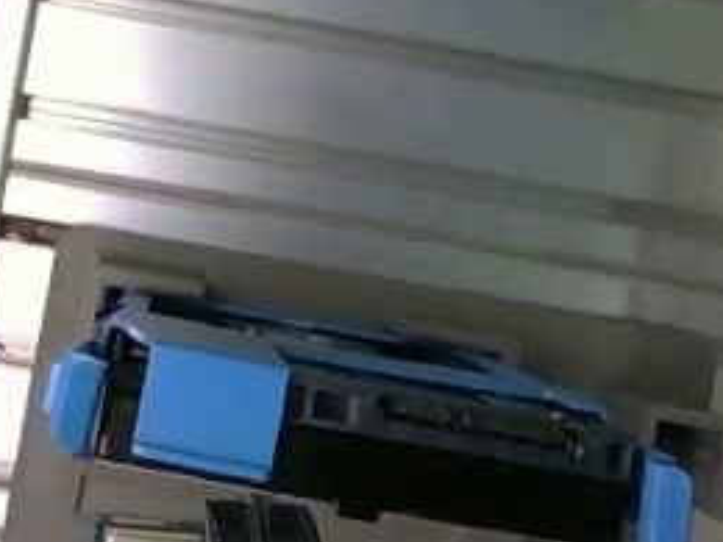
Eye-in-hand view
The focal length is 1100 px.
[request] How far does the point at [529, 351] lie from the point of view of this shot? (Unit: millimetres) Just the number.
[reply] 374
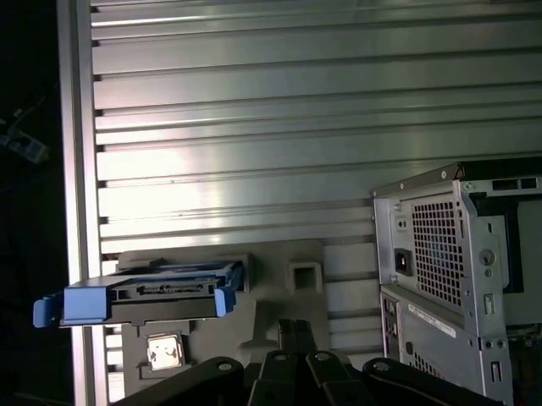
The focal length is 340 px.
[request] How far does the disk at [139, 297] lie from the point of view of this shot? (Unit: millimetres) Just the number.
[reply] 206
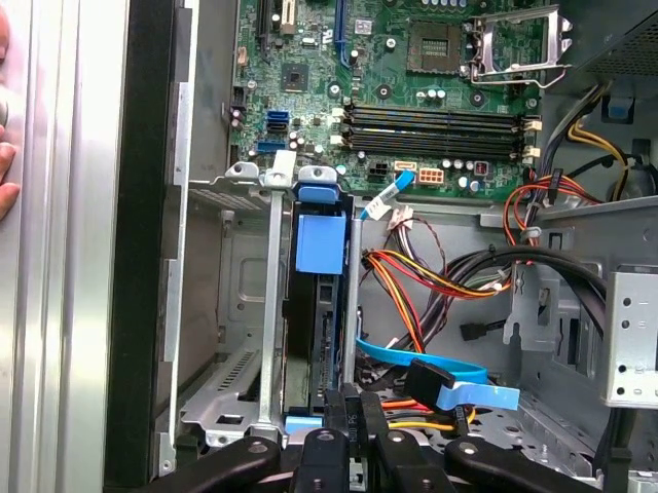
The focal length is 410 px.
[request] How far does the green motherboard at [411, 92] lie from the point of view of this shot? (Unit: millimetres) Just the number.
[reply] 322
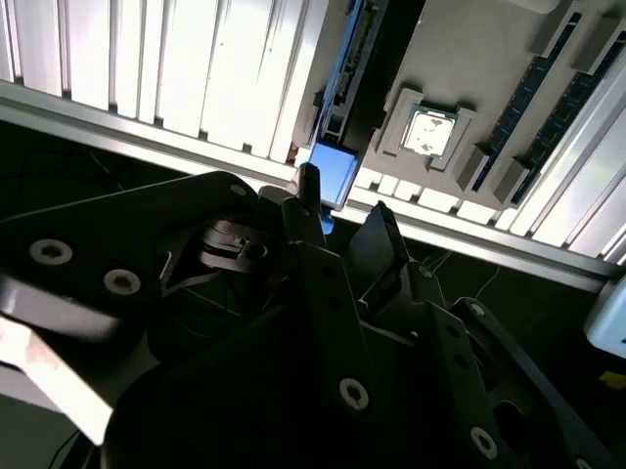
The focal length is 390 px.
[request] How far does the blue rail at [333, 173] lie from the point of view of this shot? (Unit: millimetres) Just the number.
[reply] 180
